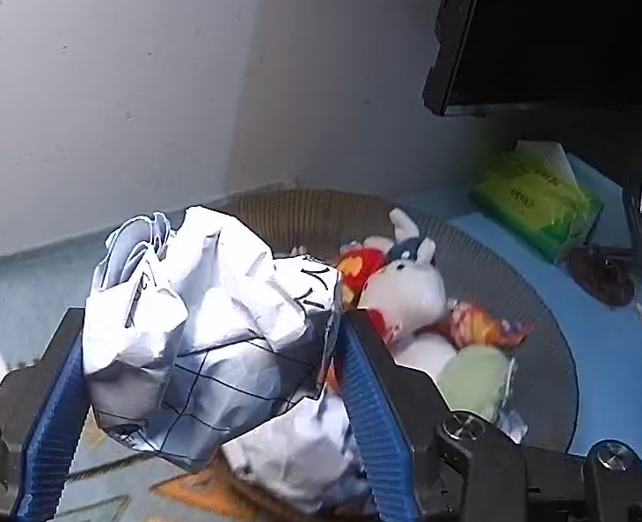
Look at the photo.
How far is the spot at (252, 444) located from the spot at (442, 48) in mm? No need to be exact. Leave out the unit. 275
Quick one: the spot at (383, 426) or the spot at (110, 490), which is farther out from the camera? spot at (110, 490)
Need to know the nearer one: the spot at (442, 48) or the spot at (310, 371). spot at (310, 371)
Relative to the camera, is the spot at (128, 37) farther off than the spot at (536, 15)? Write 1 for yes and 0 for no. 0
